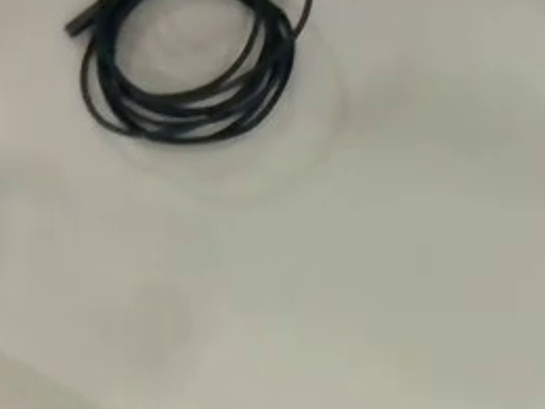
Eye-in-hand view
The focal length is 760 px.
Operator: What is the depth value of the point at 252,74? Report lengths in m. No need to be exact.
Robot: 0.45 m.
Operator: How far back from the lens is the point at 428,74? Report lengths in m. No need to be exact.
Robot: 0.48 m.
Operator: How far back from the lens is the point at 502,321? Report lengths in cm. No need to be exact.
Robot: 44 cm.
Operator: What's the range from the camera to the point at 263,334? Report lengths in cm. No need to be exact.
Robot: 44 cm.
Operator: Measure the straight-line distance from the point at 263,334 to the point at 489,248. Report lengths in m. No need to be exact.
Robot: 0.15 m.
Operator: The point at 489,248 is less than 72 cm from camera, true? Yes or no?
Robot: Yes.
